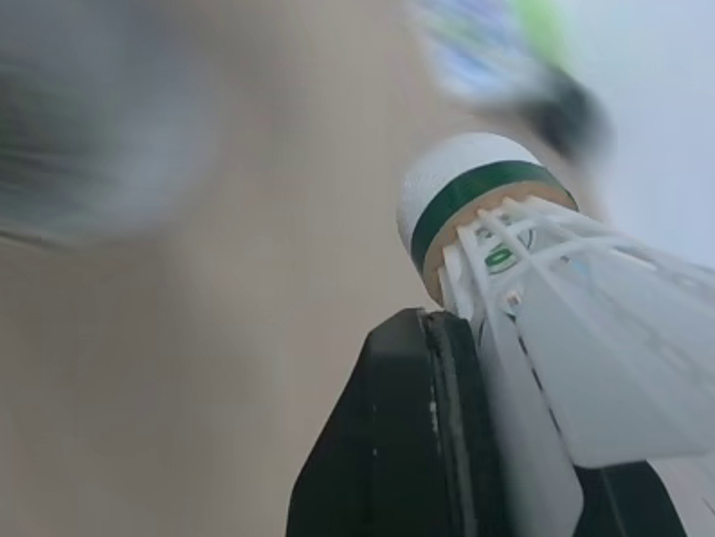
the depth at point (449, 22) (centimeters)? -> 56.1 cm
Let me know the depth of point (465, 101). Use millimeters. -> 537 mm
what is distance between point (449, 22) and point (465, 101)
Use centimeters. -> 7.5 cm
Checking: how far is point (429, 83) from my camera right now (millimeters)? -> 512 mm
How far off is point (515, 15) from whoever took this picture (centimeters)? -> 58.8 cm
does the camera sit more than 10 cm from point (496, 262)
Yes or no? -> no
